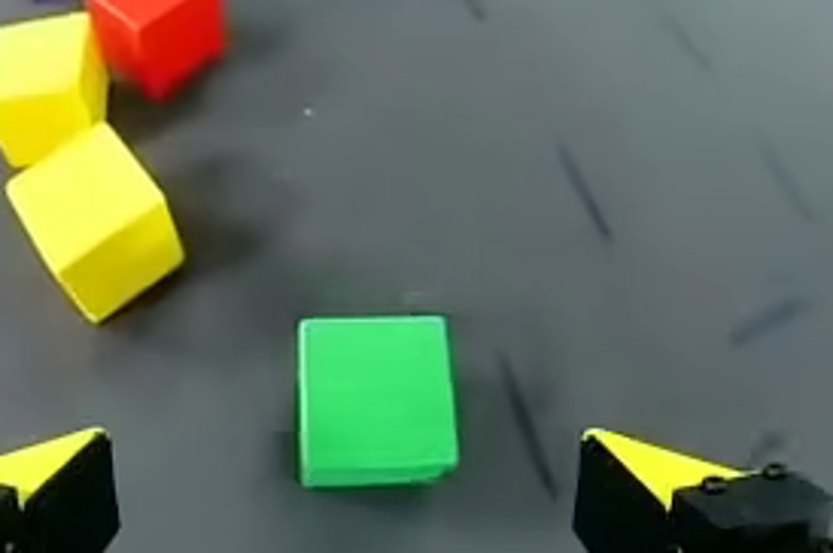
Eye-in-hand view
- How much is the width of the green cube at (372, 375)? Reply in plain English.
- 2.9 cm wide.
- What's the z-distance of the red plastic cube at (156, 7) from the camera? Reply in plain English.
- It's about 16.6 cm away.
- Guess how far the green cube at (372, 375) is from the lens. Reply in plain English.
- Looks like 11.9 cm.
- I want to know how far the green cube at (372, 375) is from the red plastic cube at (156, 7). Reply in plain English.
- My estimate is 11.7 cm.
